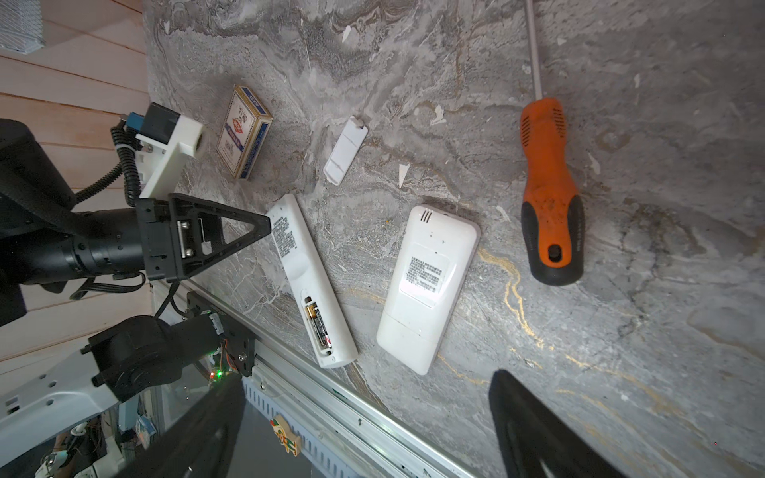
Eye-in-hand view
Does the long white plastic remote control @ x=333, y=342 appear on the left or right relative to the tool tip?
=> left
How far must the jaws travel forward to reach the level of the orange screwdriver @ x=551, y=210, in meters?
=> approximately 0.076 meters
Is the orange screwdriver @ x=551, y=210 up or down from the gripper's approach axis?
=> up
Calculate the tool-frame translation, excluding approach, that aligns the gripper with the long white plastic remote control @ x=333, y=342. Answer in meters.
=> 0.030 meters to the left, 0.125 meters down
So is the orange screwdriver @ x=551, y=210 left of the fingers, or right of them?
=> right
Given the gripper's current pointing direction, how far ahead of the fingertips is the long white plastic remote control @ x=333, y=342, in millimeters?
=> approximately 134 millimeters
